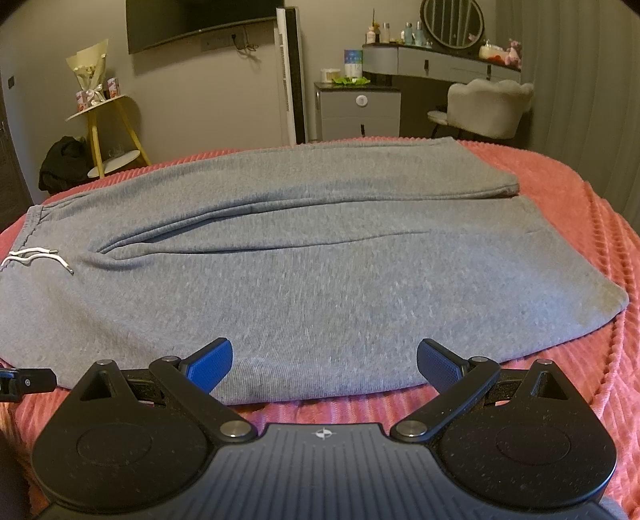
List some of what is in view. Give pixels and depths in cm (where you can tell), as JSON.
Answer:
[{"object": "yellow-legged side table", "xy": [96, 142], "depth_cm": 131.1}, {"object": "white chair", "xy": [488, 108], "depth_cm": 115.7}, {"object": "dark bag", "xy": [64, 164]}, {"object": "grey cabinet", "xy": [358, 108], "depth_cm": 138.0}, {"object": "pink bedcover", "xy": [580, 360]}, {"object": "leg hems", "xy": [600, 296]}]

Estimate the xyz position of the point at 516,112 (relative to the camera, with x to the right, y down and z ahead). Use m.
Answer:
(0.990, -0.841, 1.143)

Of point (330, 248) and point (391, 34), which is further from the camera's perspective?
point (391, 34)

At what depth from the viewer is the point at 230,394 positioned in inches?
7.82

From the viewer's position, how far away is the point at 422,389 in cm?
19.5

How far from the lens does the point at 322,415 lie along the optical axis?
192 mm

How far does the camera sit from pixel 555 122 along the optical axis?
1106 mm

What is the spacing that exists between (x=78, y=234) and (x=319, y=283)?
0.433 m

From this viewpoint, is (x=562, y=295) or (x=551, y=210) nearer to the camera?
(x=562, y=295)

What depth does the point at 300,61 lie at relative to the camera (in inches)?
53.45

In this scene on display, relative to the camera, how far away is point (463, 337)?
219 mm

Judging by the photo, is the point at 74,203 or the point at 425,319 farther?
the point at 74,203

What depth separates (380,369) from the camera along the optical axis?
0.207 metres

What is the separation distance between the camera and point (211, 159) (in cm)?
51.8

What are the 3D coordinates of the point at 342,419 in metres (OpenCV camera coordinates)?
(0.013, 0.098, 0.188)

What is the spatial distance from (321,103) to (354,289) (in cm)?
139.5

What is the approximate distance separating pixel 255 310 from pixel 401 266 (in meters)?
0.145

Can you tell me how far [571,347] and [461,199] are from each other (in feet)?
0.862
